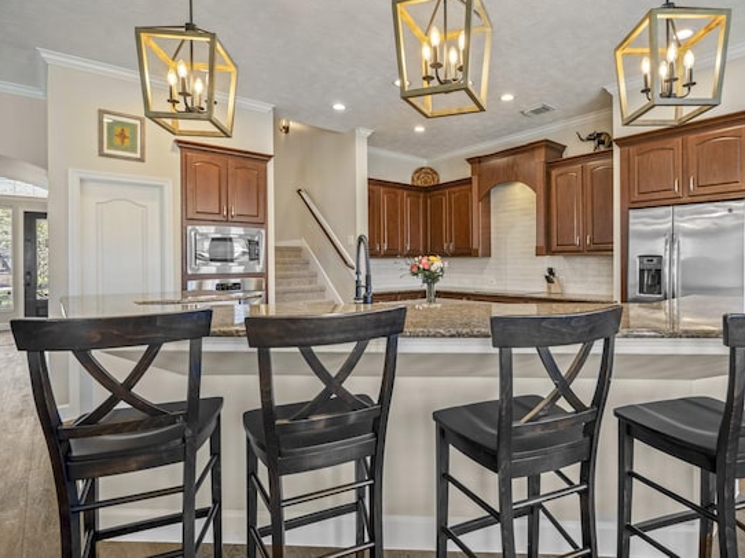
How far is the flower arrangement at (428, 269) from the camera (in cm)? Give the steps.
Opposite edges: (409, 268), (446, 268)
Physical size ≈ 25.7 cm
Size in the image = 446 - 409 = 37 px
Focal length ≈ 440 px
Depth = focal length * physical size / size in the image = 440 * 25.7 / 37 = 305.6 cm
